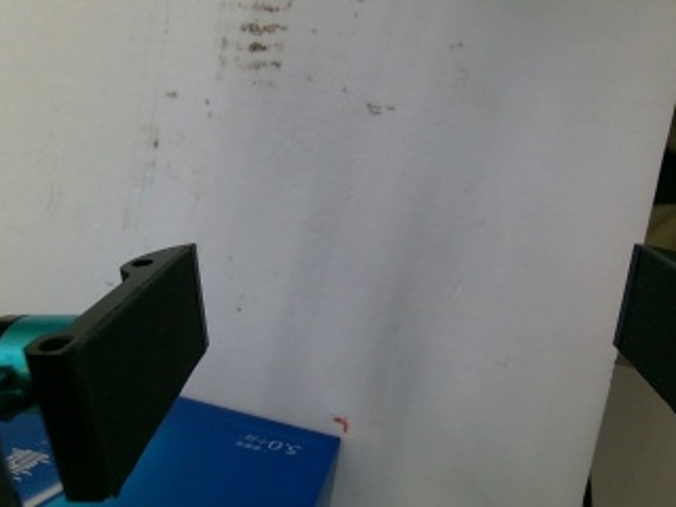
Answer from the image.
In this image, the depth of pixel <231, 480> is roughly 224 mm.
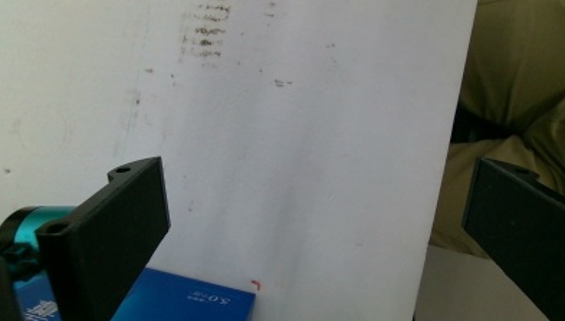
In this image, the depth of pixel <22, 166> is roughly 310 mm.
